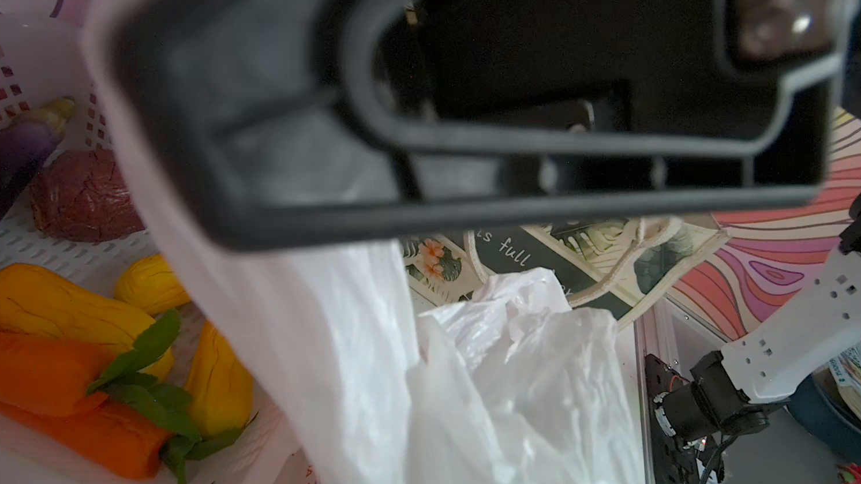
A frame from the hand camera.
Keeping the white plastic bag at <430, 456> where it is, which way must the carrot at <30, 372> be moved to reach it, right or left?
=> right
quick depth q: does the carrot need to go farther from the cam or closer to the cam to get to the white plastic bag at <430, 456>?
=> closer
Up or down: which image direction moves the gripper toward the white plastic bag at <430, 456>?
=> up
